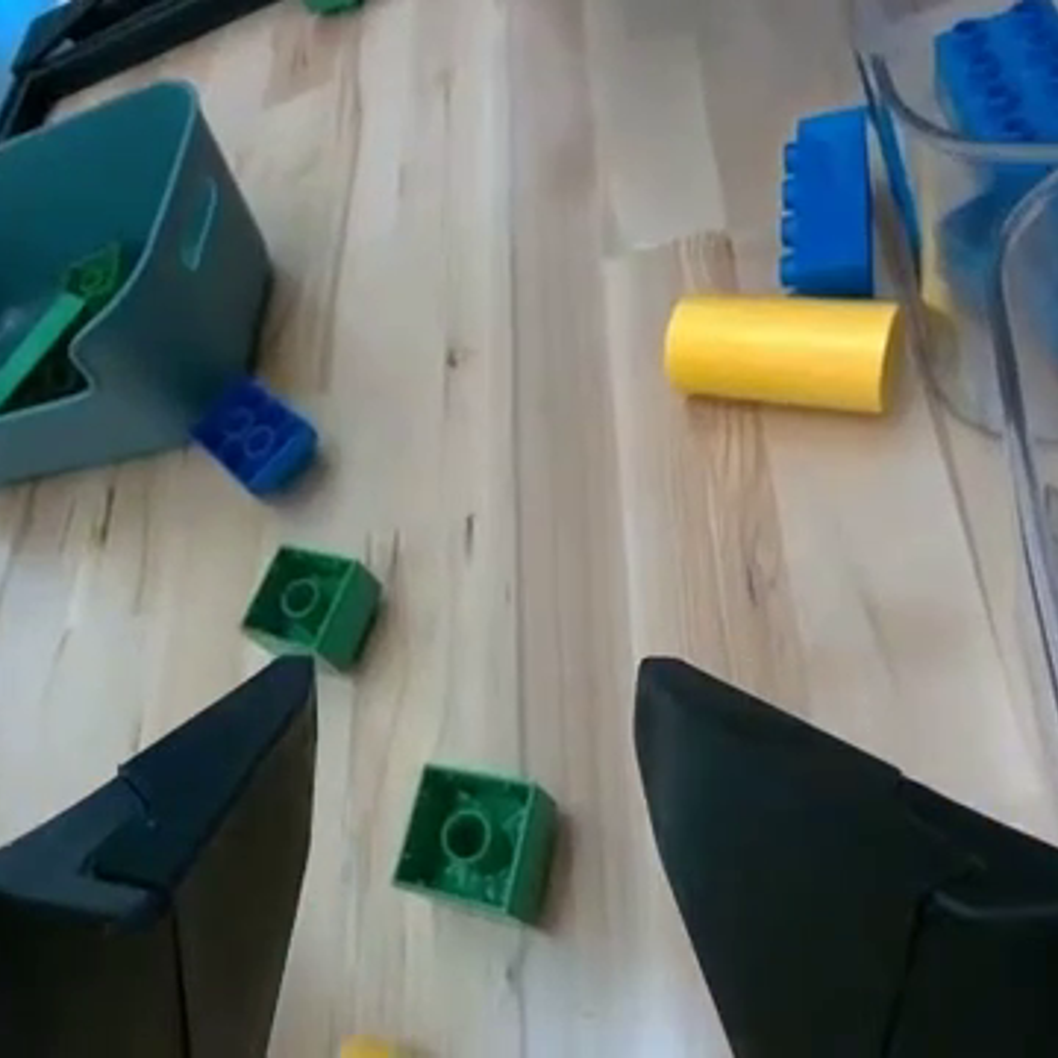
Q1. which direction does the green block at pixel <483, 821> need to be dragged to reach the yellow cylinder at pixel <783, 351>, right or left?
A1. Right.

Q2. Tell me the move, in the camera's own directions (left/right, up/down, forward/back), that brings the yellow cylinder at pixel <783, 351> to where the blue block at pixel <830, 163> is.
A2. 2.2 cm right; 6.0 cm up; 1.9 cm forward.

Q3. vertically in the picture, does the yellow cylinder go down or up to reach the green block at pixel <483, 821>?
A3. Down.

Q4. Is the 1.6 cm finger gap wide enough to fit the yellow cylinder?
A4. No.

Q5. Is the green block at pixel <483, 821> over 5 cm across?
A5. No.

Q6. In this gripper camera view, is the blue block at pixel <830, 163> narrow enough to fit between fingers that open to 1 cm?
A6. No.

